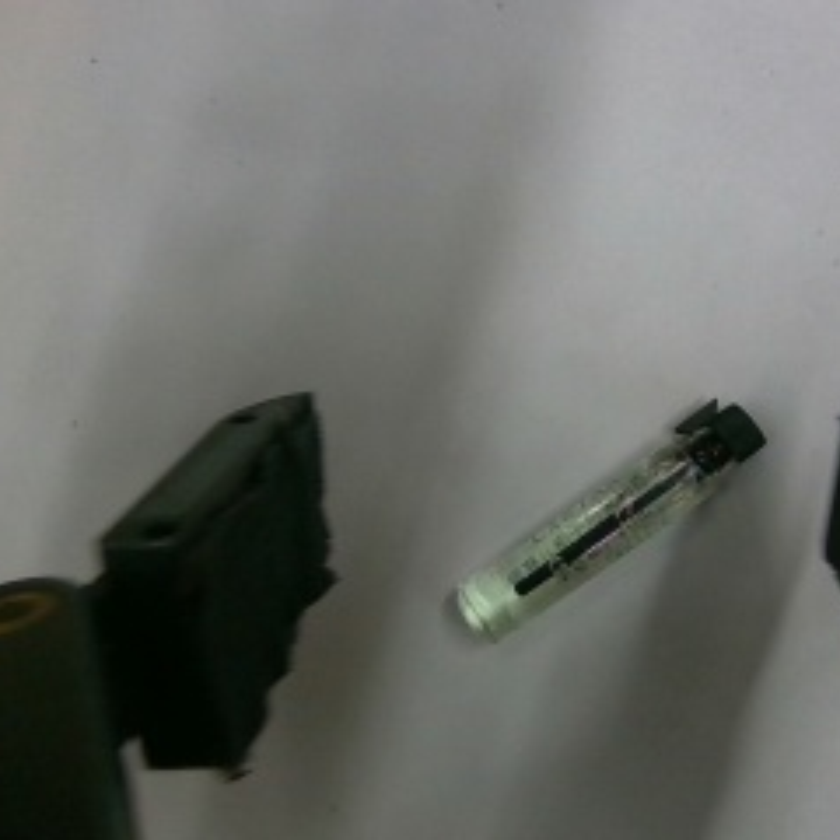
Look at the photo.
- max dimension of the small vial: 5 centimetres
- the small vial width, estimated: 1 centimetre
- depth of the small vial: 11 centimetres
